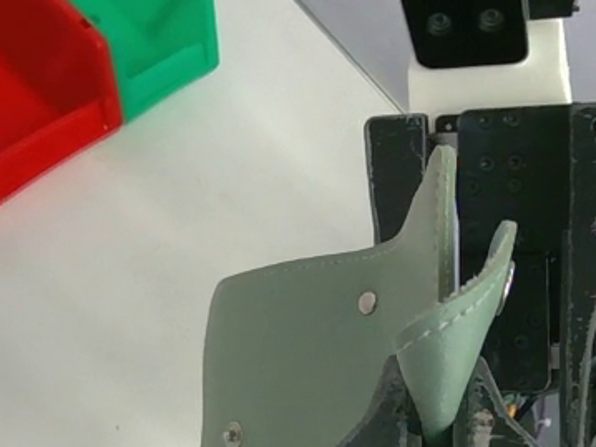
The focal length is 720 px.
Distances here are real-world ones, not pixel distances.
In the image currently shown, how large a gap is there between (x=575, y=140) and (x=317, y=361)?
0.12 meters

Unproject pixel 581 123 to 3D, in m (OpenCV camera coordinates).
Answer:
(0.091, -0.032, 0.220)

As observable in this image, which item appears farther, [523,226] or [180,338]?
[180,338]

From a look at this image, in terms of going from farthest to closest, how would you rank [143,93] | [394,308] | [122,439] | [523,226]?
[143,93] > [122,439] > [523,226] > [394,308]

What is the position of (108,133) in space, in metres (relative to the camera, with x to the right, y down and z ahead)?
(-0.133, -0.064, 0.569)

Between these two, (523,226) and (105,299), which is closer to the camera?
(523,226)

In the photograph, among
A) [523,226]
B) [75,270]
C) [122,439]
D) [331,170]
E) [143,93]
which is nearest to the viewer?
[523,226]

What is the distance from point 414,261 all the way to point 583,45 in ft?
2.31

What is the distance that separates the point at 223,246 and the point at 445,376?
0.50 m

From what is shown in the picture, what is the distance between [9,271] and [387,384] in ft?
1.40

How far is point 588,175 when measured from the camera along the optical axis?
8.42 inches

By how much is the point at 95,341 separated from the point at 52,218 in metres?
0.09

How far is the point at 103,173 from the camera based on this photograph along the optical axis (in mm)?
575

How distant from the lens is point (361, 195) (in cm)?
71.8

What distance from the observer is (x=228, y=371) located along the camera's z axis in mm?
167

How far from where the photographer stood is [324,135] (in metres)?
0.73

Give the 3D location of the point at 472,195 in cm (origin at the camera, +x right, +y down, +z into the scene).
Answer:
(6.1, -1.0, 24.5)

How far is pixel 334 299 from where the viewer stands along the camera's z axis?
0.15m

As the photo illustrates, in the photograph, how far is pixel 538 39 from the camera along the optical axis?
245mm

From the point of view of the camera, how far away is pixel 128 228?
1.850 feet

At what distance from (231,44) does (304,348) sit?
0.60m

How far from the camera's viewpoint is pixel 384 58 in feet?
2.82

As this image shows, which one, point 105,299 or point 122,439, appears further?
point 105,299
